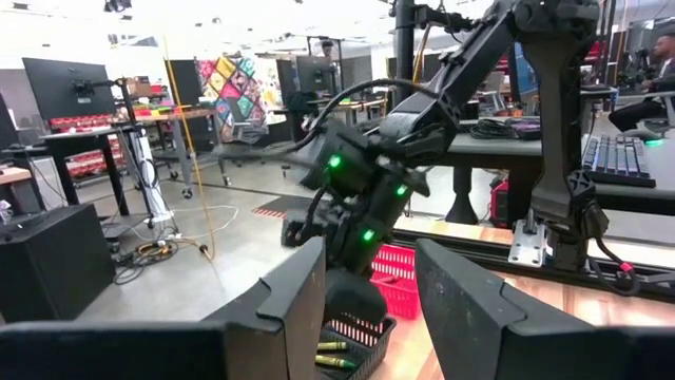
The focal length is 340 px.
what correction lines the end effector up with the yellow-green crayon at (327,360)? horizontal and vertical
Answer in a sentence.
Lining up the fingers on the yellow-green crayon at (327,360) means moving them 2.7 cm left and 28.2 cm down.
What's the approach distance from the fingertips to the yellow-green crayon at (327,360)? Answer in a sentence.
In the gripper's forward direction, the gap from the tips to the yellow-green crayon at (327,360) measures 22.8 cm.
